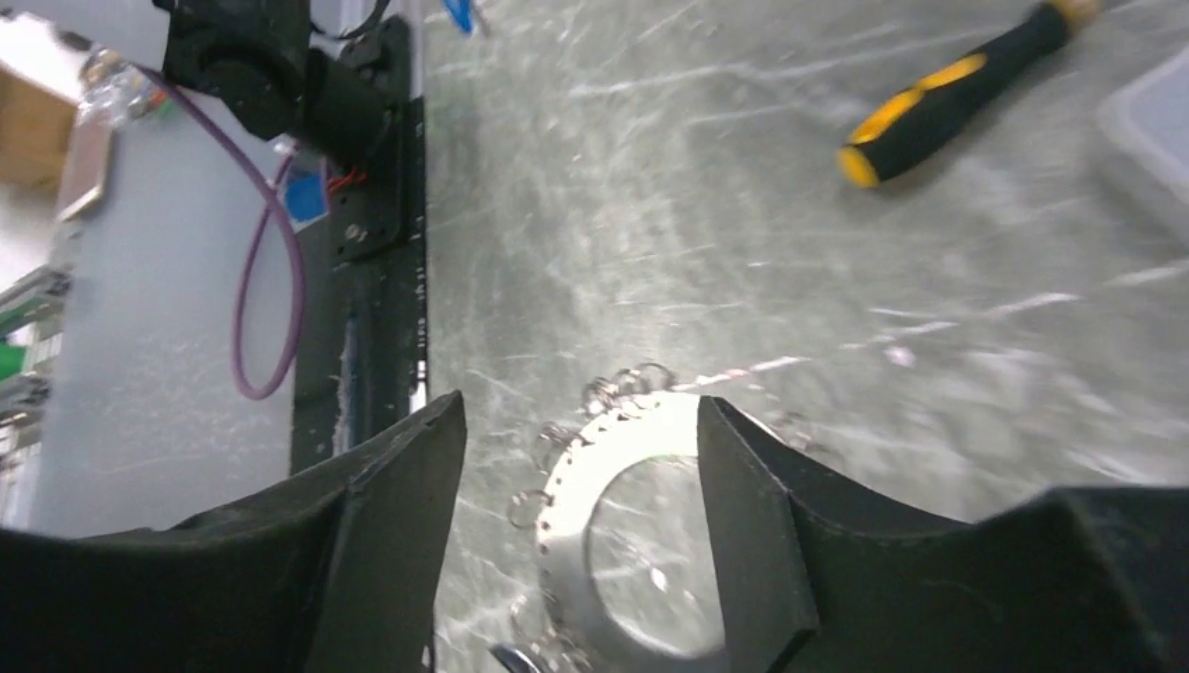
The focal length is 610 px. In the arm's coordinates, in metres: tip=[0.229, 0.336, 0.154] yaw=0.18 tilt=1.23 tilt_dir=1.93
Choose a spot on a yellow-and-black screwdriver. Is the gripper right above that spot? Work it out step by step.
Yellow-and-black screwdriver: pixel (930, 111)
Where the gripper would land: (743, 464)
Error right in the image ≈ 0.094 m
Error up in the image ≈ 0.130 m
Image right, in the arm's axes = (cos(yaw), sin(yaw)) = (cos(0.18), sin(0.18)) = (0.984, 0.179)
Image up, in the arm's axes = (-sin(yaw), cos(yaw)) = (-0.179, 0.984)
Move = error right × image right + error up × image up = 0.094 × (0.984, 0.179) + 0.130 × (-0.179, 0.984) = (0.069, 0.145) m
Goal = tip + move = (0.229, 0.336) + (0.069, 0.145) = (0.298, 0.481) m
Length of the move = √(0.069² + 0.145²) = 0.161 m
Lined up (within 0.02 m)? 0.161 ≥ 0.02, so no
